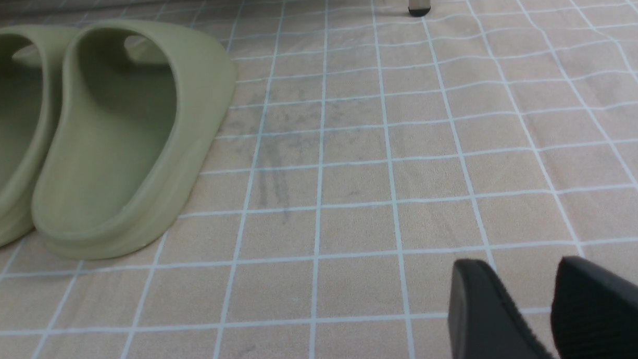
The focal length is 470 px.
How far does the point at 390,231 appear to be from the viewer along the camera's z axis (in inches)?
12.37

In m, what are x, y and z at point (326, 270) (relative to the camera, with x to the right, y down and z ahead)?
(0.005, 0.058, 0.300)

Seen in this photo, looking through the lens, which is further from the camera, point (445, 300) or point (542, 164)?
point (542, 164)

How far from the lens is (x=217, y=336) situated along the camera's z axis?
278 mm

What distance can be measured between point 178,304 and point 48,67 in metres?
0.211

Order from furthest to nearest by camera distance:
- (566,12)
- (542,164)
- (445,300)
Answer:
1. (566,12)
2. (542,164)
3. (445,300)

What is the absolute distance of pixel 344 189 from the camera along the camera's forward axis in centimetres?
34.8

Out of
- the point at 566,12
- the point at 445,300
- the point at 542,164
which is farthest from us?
the point at 566,12

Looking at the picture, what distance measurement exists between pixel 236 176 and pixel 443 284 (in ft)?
0.593

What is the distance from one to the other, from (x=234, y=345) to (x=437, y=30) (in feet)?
1.226

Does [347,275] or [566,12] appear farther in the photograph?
[566,12]

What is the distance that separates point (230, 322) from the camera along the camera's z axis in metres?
0.284

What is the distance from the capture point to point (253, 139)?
0.406m

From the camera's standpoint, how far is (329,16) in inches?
21.38

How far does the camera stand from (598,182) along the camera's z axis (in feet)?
1.042

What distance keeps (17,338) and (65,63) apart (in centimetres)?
19.4

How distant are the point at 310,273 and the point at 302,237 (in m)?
0.030

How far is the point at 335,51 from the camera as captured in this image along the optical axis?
49.0 cm

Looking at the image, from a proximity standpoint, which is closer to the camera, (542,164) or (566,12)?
(542,164)

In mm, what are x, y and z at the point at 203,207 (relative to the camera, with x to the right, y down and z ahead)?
(-86, 21, 356)

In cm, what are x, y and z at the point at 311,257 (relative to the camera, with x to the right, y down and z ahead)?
(-0.5, 5.1, 30.9)

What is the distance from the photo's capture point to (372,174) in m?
0.355

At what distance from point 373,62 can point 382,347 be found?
293mm
